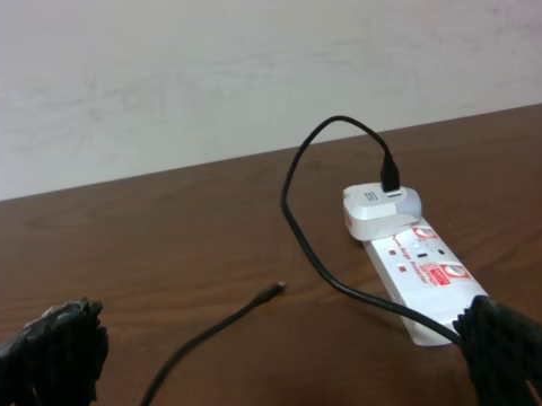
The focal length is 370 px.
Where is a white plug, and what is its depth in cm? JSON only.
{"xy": [381, 213], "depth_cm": 33.0}
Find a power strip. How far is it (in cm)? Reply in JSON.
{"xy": [430, 283], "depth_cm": 28.1}
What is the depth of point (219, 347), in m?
0.297
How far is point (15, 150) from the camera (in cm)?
57.5
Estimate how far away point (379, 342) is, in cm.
27.7
